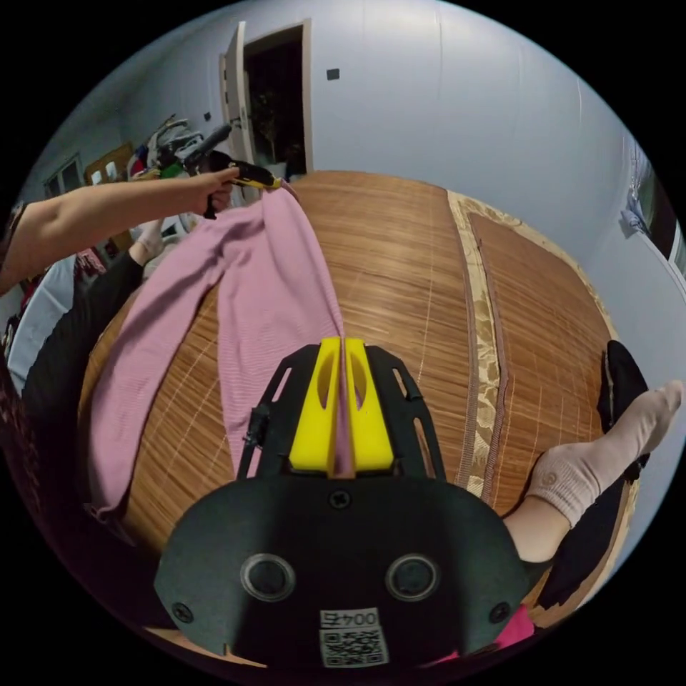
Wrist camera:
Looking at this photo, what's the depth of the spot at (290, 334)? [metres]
0.286

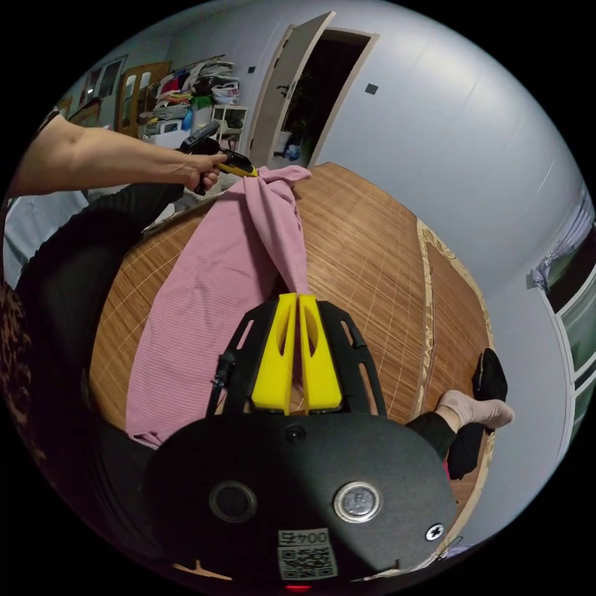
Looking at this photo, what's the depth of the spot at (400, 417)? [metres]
0.310

